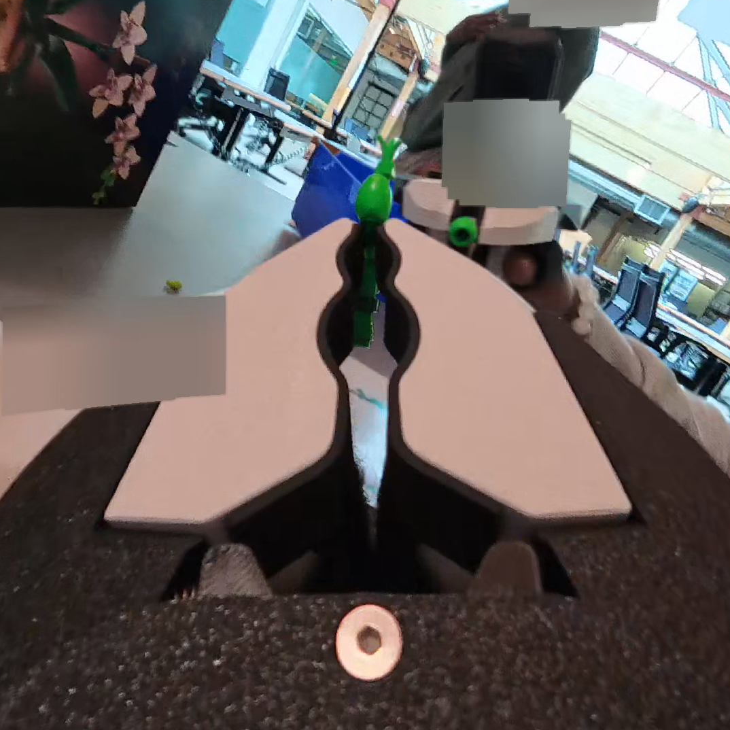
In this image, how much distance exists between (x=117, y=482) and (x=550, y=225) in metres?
0.18

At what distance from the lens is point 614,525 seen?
68 mm

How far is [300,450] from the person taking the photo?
2.97 inches

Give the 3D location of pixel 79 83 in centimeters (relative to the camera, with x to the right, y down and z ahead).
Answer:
(-17.4, -17.3, 30.8)

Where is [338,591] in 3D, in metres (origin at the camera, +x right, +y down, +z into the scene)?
(-0.009, 0.072, 0.201)

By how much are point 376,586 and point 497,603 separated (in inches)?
6.32

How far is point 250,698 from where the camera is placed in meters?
0.05

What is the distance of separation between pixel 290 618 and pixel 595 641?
1.10 inches

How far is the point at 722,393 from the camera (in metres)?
4.84

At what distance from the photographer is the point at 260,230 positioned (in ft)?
1.95

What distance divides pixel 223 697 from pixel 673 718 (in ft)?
0.12

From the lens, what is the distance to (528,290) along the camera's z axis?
0.26 metres

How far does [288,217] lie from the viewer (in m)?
0.74

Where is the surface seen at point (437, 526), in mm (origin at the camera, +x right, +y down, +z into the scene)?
(10, 20, 77)

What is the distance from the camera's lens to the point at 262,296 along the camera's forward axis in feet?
0.33

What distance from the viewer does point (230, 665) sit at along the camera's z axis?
0.05 m
